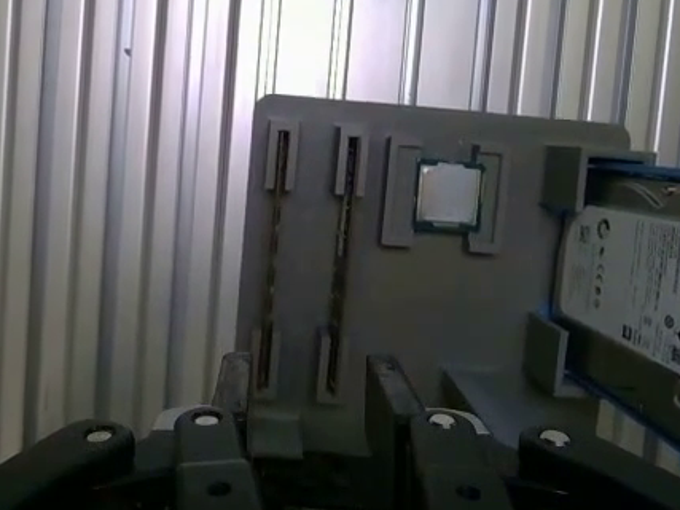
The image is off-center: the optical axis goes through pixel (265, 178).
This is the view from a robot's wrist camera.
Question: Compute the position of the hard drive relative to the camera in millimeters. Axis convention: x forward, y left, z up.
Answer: [254, -163, -32]

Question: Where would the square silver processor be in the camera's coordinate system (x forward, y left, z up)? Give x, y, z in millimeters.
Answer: [329, -95, -4]

